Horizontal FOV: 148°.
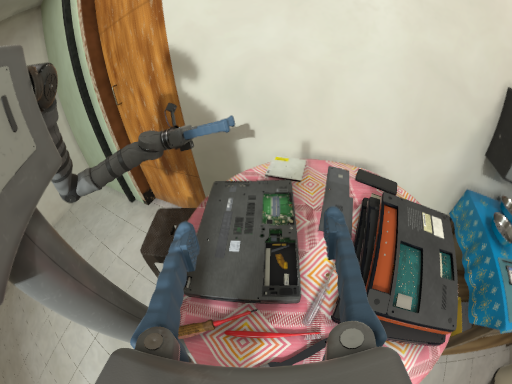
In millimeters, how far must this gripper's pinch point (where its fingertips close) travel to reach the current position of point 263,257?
278

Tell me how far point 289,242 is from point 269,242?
1.91 inches

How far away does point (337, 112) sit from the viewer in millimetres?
609

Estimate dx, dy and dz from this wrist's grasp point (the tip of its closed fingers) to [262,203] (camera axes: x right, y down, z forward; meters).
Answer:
(0.015, -0.003, 0.381)

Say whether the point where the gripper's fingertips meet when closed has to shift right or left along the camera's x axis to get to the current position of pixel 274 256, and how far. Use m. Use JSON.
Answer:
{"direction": "right", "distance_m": 0.040}

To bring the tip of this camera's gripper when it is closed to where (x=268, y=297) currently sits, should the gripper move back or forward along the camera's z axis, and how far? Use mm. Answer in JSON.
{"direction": "forward", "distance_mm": 181}

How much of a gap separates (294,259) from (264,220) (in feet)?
0.448

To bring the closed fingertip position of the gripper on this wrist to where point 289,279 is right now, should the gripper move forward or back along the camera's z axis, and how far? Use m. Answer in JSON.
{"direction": "forward", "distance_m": 0.220}

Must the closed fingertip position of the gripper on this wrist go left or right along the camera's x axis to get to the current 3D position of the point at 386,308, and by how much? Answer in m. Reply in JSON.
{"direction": "right", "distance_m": 0.228}

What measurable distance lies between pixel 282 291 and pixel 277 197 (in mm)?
280

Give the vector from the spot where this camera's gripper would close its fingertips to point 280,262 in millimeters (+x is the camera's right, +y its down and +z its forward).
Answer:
(53, 125, 253)

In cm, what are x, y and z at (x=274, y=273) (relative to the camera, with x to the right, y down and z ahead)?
(4.0, 17.8, 40.7)

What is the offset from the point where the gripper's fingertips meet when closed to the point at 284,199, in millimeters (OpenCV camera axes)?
(80, -13, 400)

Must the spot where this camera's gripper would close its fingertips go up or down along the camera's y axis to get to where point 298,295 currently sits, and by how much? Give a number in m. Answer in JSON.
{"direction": "down", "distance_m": 0.172}

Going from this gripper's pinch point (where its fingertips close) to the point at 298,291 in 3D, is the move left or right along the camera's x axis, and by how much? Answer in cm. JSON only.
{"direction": "right", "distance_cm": 8.3}

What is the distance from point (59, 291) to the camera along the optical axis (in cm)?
19.0

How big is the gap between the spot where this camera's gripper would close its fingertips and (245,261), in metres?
0.276

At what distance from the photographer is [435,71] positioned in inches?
13.83

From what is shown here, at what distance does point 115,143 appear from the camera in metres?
1.226

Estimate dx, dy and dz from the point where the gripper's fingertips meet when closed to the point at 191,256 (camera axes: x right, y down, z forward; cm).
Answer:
(-5.3, 1.5, -3.1)
